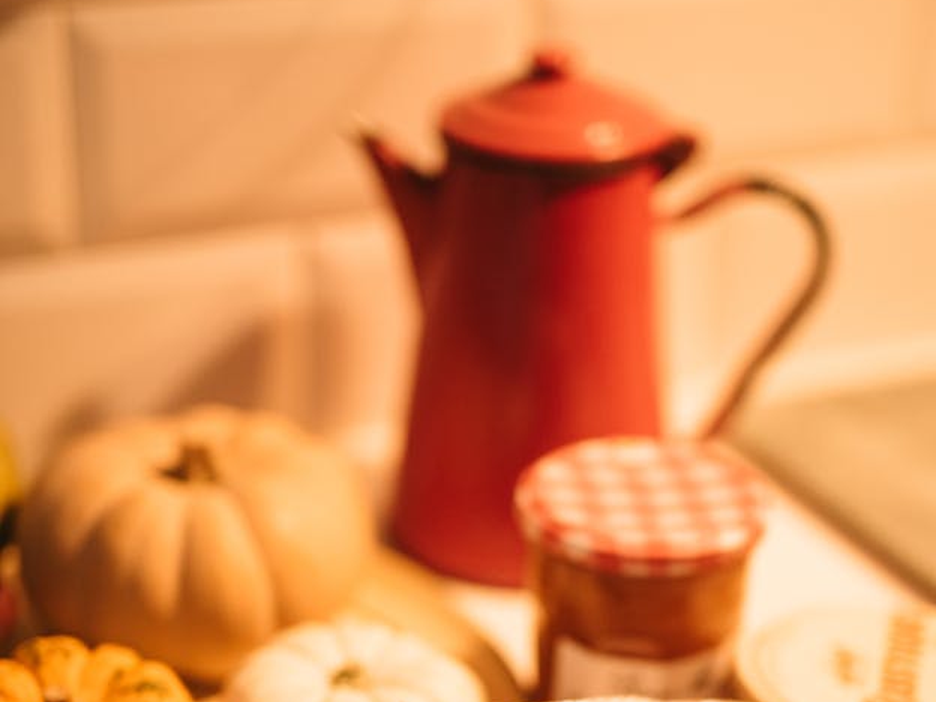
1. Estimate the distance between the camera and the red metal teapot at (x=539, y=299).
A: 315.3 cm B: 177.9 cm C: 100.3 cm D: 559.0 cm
C
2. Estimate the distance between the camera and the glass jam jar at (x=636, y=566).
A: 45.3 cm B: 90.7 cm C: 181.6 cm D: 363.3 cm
B
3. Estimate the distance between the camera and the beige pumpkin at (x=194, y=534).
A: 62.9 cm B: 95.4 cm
B
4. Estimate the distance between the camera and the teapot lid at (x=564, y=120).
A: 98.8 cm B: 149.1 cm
A
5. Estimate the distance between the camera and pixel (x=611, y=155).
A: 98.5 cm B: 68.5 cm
A
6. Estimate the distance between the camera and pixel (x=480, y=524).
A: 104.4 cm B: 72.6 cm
A
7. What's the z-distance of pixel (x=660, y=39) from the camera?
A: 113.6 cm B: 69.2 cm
A
